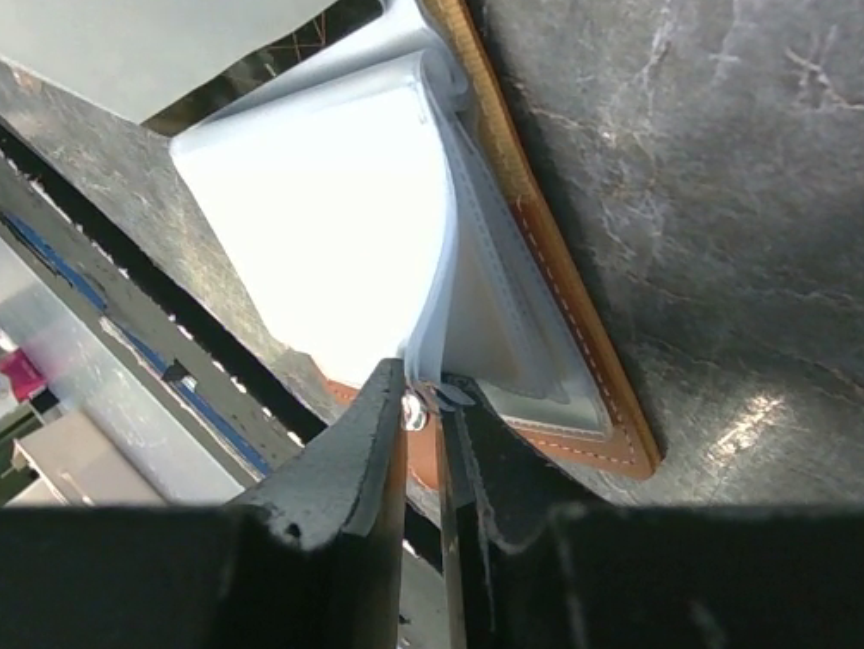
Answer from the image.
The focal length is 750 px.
Find the left/right offset of the pale inner sleeve at <331, 224> relative to the tips of the gripper. Reply in plain English. From here, 1.7 centimeters left.
From the fingertips, how far forward (along the gripper axis) is the pale inner sleeve at <331, 224>? Reply in plain English. 1.7 centimeters ahead.
